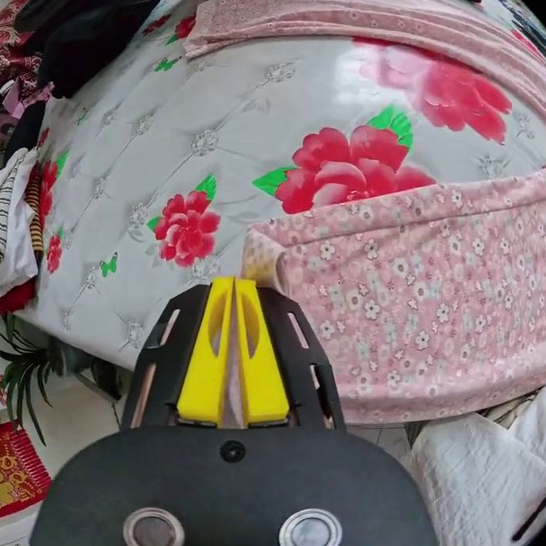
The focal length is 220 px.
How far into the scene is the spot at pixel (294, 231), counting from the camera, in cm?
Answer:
18.0
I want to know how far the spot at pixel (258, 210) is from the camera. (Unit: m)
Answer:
0.196
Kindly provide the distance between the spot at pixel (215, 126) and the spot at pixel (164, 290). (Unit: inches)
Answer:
7.5
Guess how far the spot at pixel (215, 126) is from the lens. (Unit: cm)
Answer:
21.1
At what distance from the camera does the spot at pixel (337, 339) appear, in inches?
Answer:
6.6
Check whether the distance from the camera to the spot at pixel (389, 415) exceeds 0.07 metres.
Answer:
yes
